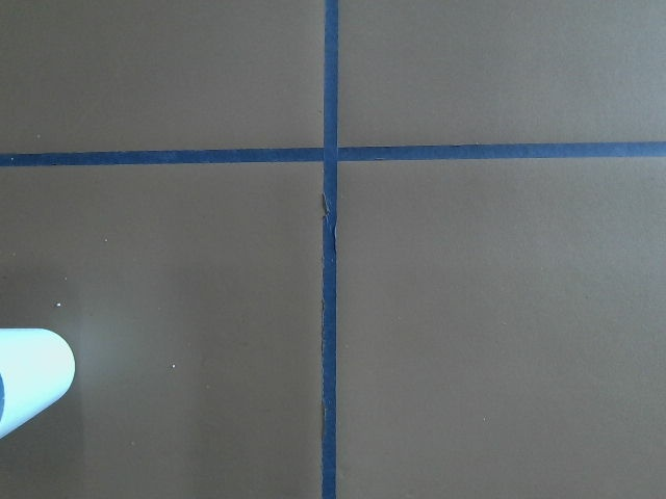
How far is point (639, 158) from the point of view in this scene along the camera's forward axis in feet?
1.091

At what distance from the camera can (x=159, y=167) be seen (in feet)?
1.178

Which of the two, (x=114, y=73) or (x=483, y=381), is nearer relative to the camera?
(x=483, y=381)

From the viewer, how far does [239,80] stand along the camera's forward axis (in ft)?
1.164

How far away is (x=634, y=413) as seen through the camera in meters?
0.331

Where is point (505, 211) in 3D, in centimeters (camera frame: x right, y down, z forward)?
(12.0, -2.6, 33.9)

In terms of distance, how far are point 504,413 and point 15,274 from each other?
0.377 meters

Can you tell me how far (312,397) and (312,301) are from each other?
6.9 cm

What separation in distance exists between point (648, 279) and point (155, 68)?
38.5cm

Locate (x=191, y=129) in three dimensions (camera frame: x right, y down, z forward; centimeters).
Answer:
(-10.6, -8.8, 35.7)

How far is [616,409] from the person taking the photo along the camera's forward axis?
0.332 m

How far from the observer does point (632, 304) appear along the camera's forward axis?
33.2cm

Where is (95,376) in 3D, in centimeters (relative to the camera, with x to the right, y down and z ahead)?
(-18.0, 9.7, 36.2)

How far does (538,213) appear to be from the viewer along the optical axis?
0.337 m

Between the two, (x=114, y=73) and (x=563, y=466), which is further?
(x=114, y=73)

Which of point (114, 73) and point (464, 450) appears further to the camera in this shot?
point (114, 73)

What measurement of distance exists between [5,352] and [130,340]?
8.4 cm

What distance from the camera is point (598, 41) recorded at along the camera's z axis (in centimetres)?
33.5

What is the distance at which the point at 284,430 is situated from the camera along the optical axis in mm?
350

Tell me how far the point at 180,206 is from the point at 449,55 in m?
0.223

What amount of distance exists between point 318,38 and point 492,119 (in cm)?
13.8
